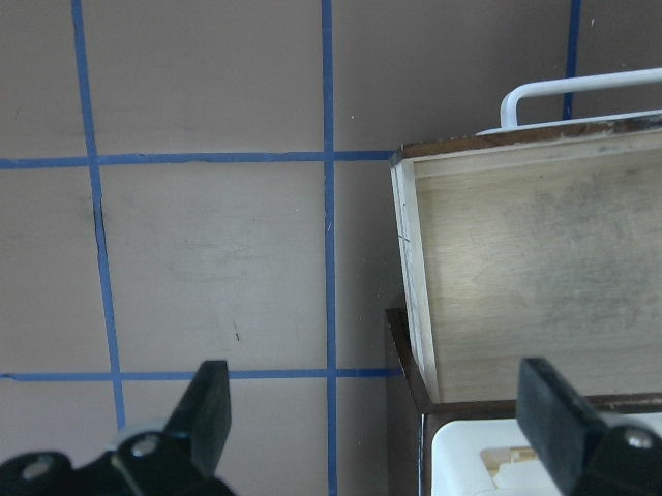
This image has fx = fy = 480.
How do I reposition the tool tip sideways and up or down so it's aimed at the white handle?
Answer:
Aligning the claw with the white handle in the gripper's frame takes 8.0 inches to the right and 4.7 inches up.
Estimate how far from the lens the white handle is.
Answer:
The range from the camera to the white handle is 13.5 inches.
